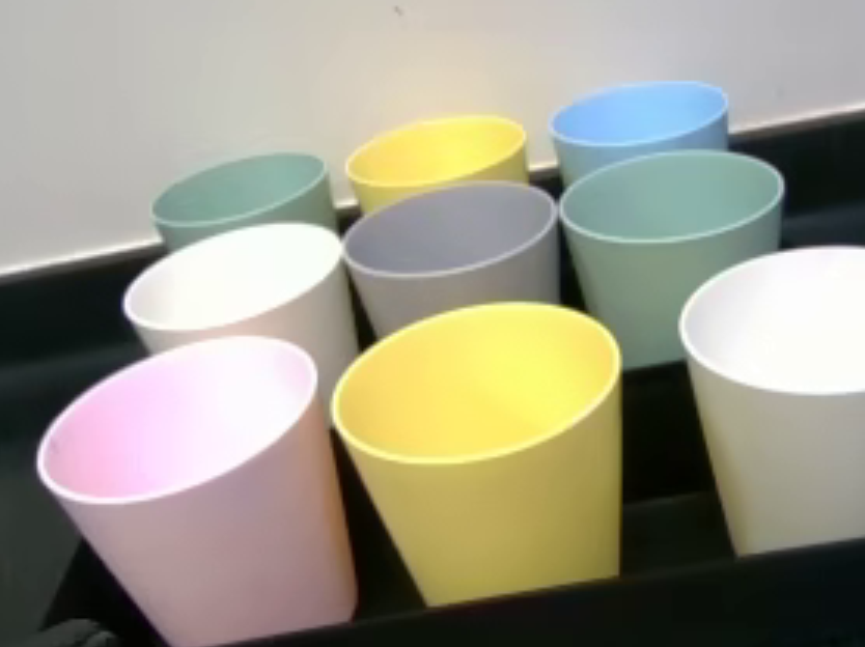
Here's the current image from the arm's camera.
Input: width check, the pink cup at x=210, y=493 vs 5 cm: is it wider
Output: Yes.
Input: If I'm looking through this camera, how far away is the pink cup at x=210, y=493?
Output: 24.5 cm.
